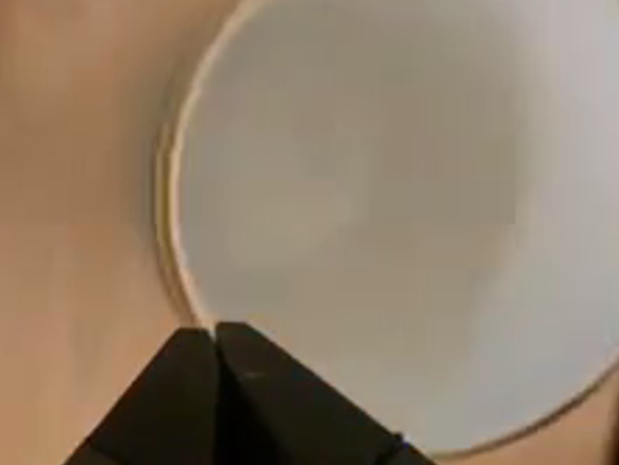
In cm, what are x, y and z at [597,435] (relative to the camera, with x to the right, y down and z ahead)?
(8.9, 6.5, 31.7)

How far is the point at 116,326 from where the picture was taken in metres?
0.258

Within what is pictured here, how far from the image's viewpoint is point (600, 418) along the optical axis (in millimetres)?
317

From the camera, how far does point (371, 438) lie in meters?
0.075

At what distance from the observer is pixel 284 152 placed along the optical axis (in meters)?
0.263

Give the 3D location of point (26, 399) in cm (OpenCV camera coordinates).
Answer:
(-8.1, 4.8, 25.2)

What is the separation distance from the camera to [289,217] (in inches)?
10.44

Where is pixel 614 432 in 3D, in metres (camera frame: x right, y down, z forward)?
(0.095, 0.064, 0.320)

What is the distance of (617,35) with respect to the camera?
16.1 centimetres

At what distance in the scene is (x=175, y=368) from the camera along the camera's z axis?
3.42 inches

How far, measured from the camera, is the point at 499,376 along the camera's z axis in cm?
16.8

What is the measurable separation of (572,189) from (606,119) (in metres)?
0.013

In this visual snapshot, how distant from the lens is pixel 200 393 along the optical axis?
82 mm
